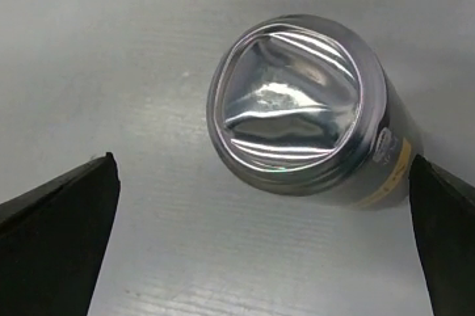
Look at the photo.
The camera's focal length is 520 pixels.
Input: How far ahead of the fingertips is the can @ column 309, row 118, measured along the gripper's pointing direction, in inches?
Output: 0.4 inches
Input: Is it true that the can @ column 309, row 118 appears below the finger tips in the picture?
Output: no
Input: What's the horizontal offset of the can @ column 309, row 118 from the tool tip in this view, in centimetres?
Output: right 1.4 centimetres
